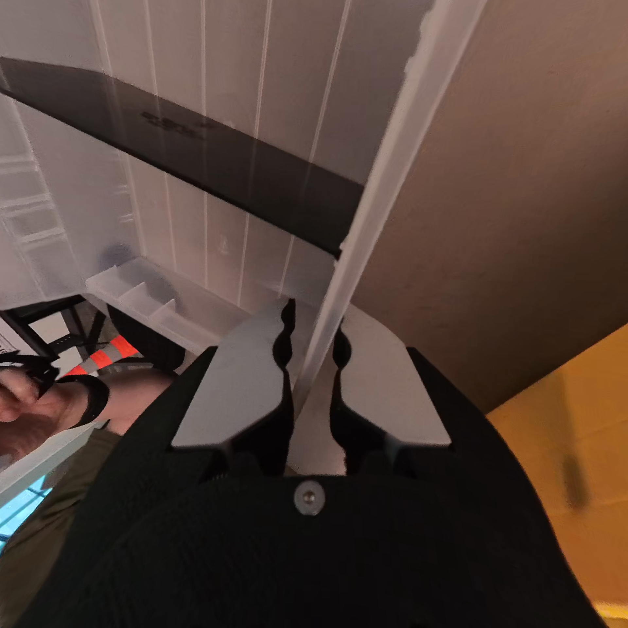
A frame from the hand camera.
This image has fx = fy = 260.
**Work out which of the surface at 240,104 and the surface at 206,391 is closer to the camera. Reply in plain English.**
Measured from the camera, the closer of the surface at 240,104 and the surface at 206,391 is the surface at 206,391.

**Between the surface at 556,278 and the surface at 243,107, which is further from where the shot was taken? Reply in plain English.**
Out of the surface at 243,107 and the surface at 556,278, the one further from the camera is the surface at 243,107.

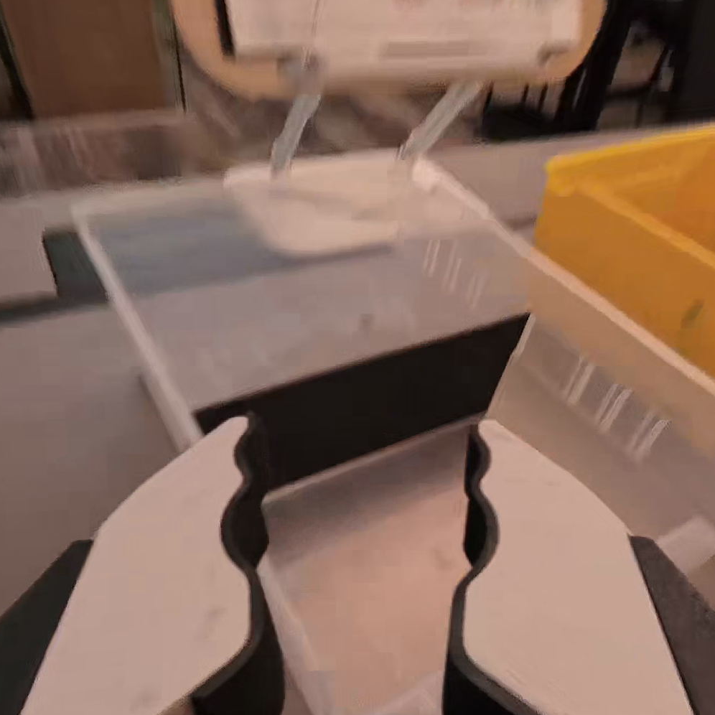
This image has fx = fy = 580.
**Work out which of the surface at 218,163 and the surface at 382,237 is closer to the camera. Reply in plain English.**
Measured from the camera, the closer of the surface at 218,163 and the surface at 382,237 is the surface at 382,237.

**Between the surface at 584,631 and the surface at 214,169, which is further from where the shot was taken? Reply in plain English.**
Out of the surface at 214,169 and the surface at 584,631, the one further from the camera is the surface at 214,169.

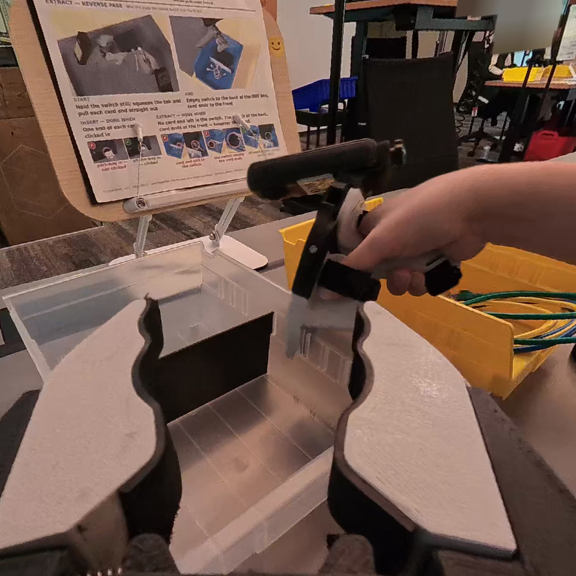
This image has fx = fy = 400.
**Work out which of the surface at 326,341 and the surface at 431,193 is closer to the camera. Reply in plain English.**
Measured from the camera, the closer of the surface at 326,341 and the surface at 431,193 is the surface at 431,193.

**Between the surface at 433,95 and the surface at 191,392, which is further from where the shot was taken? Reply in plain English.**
Out of the surface at 191,392 and the surface at 433,95, the one further from the camera is the surface at 433,95.

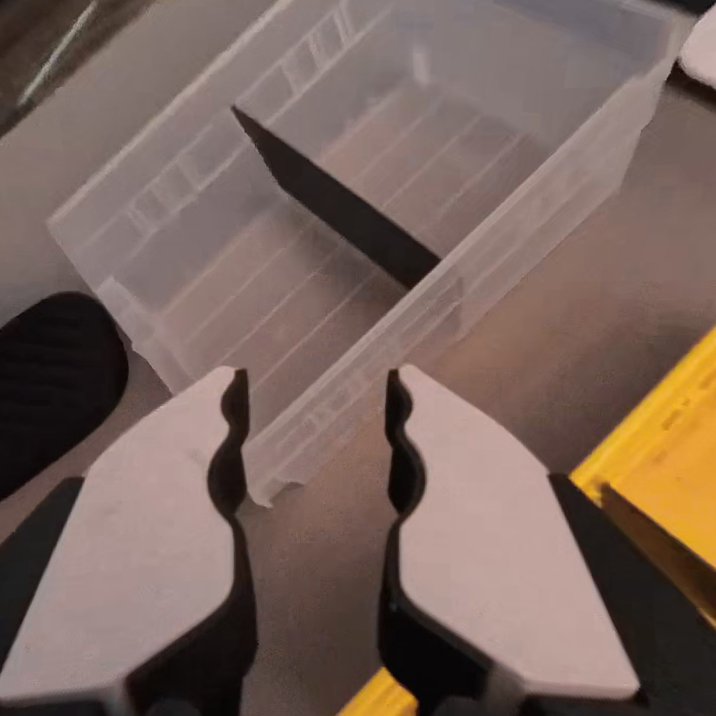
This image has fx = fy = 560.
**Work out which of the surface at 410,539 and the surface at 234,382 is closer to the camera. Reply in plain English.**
Measured from the camera, the closer of the surface at 410,539 and the surface at 234,382 is the surface at 410,539.

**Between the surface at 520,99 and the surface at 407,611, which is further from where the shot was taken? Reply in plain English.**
Out of the surface at 407,611 and the surface at 520,99, the one further from the camera is the surface at 520,99.

